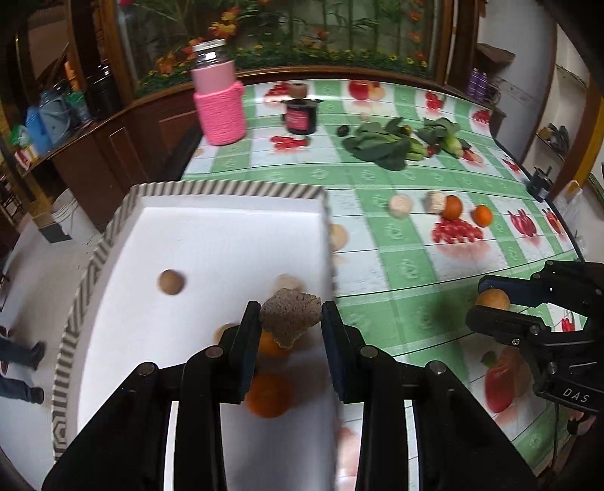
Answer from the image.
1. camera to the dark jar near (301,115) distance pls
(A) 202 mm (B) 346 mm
B
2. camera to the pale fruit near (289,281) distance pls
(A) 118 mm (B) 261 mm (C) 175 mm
C
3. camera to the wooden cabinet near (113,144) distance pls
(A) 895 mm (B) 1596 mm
A
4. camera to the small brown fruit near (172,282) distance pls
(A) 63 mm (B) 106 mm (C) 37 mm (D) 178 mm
D
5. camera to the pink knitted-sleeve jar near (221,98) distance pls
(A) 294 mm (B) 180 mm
A
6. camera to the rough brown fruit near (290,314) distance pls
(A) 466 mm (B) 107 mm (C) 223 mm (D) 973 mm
B
